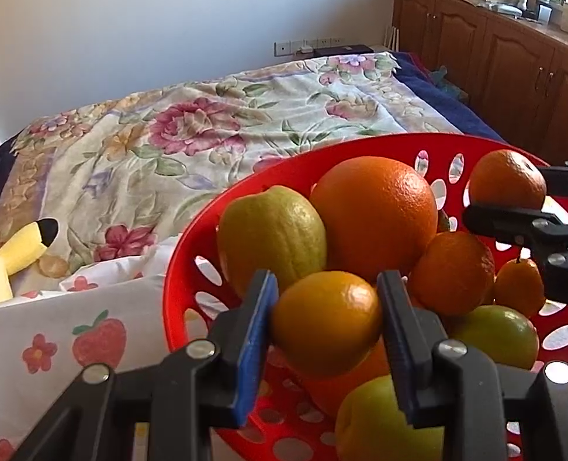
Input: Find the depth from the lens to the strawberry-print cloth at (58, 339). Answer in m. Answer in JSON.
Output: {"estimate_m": 0.239}
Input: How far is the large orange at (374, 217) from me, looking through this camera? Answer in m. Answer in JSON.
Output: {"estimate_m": 0.185}
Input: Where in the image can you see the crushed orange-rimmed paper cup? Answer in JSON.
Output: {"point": null}
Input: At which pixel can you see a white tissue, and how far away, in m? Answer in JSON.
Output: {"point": null, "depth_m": null}
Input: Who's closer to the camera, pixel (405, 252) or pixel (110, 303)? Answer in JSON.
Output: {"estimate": "pixel (405, 252)"}
